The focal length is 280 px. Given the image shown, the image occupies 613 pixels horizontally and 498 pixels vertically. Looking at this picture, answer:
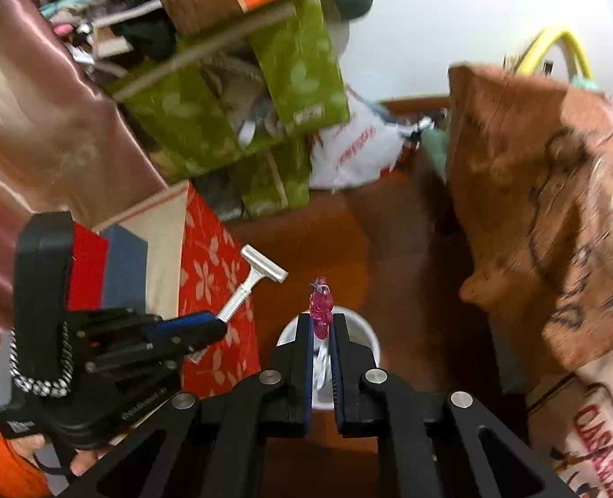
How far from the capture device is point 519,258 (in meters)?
0.24

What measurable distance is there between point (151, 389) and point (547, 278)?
14.21 inches

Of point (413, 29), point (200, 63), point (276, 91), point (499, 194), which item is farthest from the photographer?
point (413, 29)

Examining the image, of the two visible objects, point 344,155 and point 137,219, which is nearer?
point 137,219

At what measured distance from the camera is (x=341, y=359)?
87 mm

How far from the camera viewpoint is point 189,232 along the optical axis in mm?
493

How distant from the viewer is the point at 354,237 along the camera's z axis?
765 millimetres

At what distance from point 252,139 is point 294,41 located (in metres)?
0.23

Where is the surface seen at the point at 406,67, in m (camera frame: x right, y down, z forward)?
(0.362, -0.676, 0.809)

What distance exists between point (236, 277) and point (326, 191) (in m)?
0.40

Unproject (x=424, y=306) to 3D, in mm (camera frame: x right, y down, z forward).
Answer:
(290, 142, 624)

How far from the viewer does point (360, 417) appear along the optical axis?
0.07 meters

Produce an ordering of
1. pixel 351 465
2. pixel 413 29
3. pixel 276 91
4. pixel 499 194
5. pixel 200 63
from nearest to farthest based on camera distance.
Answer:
pixel 499 194 → pixel 200 63 → pixel 276 91 → pixel 351 465 → pixel 413 29

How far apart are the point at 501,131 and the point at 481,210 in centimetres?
12.8

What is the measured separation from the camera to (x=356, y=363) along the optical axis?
8.6cm

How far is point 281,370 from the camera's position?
0.08m

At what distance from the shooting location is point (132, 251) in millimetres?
428

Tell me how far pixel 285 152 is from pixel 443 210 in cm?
43.0

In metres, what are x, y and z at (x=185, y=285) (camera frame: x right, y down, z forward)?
(-0.207, 0.061, 0.438)

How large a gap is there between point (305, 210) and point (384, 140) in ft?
1.06

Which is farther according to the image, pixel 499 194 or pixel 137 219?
pixel 137 219

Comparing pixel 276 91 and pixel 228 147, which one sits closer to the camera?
pixel 276 91

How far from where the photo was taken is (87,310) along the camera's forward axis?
155mm
